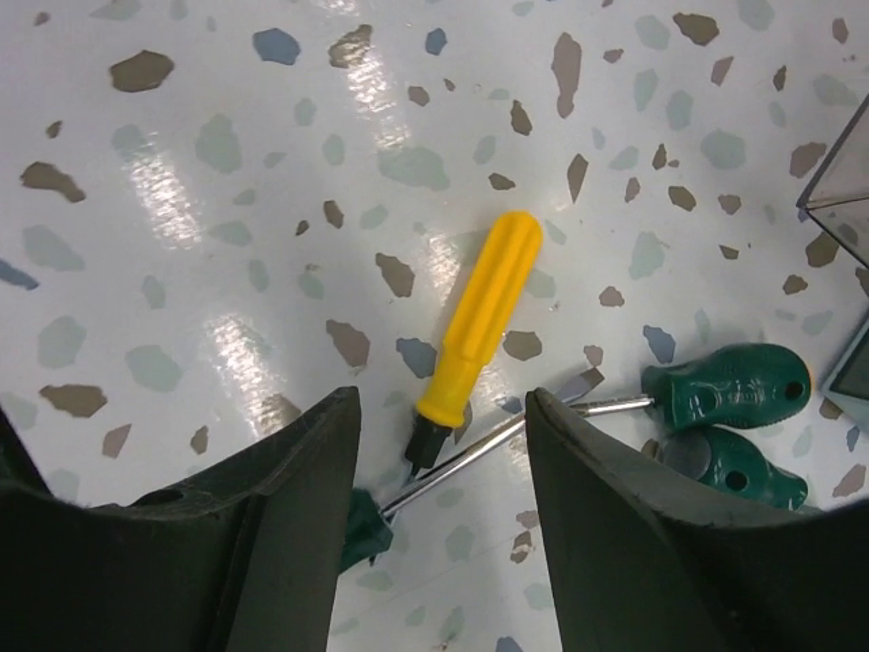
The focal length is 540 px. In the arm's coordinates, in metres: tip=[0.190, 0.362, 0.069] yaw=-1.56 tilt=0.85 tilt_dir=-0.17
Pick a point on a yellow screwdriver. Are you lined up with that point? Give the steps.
Yellow screwdriver: at (475, 326)
Where the gripper would land, going straight down: (412, 374)
Gap right in the picture: about 0.020 m
Gap up in the picture: about 0.018 m
Picture right, in the arm's axes = (cos(yaw), sin(yaw)) = (cos(-1.56), sin(-1.56)) = (0.011, -1.000)
Picture up, in the arm's axes = (-sin(yaw), cos(yaw)) = (1.000, 0.011)
Move = gap right * picture right + gap up * picture up = 0.020 * (0.011, -1.000) + 0.018 * (1.000, 0.011) = (0.018, -0.020) m
Goal = tip + move = (0.190, 0.362) + (0.018, -0.020) = (0.208, 0.342) m
Distance to move = sqrt(0.018^2 + (-0.020)^2) = 0.027 m
Lined up (within 0.02 m)? 0.027 >= 0.02, so no
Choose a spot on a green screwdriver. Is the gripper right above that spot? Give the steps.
Green screwdriver: at (727, 385)
Where the gripper would land, going straight down: (412, 374)
Gap right in the picture: about 0.117 m
Gap up in the picture: about -0.004 m
Picture right, in the arm's axes = (cos(yaw), sin(yaw)) = (cos(-1.56), sin(-1.56)) = (0.011, -1.000)
Picture up, in the arm's axes = (-sin(yaw), cos(yaw)) = (1.000, 0.011)
Move = gap right * picture right + gap up * picture up = 0.117 * (0.011, -1.000) + (-0.004) * (1.000, 0.011) = (-0.003, -0.117) m
Goal = tip + move = (0.190, 0.362) + (-0.003, -0.117) = (0.187, 0.245) m
Distance to move = sqrt((-0.003)^2 + (-0.117)^2) = 0.117 m
Lined up (within 0.02 m)? 0.117 >= 0.02, so no
